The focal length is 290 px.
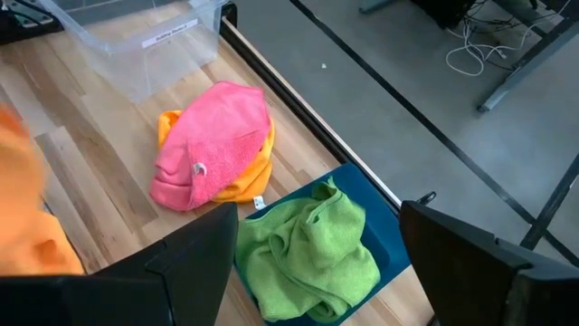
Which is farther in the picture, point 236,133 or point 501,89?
point 501,89

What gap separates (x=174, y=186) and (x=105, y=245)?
4.97 inches

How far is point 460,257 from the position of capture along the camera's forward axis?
7.4 cm

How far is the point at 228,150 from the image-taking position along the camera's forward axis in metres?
0.491

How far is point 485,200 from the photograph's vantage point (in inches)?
67.34

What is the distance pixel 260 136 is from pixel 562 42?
2.310 meters

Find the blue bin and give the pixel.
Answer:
(367, 204)

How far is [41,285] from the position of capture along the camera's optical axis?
35mm

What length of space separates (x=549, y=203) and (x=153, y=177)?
7.418ft

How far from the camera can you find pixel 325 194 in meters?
0.468

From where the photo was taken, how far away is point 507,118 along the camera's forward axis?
6.954ft

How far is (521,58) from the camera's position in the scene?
96.37 inches

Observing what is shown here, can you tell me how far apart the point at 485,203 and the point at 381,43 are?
1.342 metres

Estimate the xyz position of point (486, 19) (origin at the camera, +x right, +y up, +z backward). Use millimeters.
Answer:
(1708, 1288, -2596)

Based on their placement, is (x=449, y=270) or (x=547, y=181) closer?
(x=449, y=270)

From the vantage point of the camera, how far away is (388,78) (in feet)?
6.743

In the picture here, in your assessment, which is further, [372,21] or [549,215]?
[372,21]

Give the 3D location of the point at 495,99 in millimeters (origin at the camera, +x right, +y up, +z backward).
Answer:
(1436, 464, -2087)
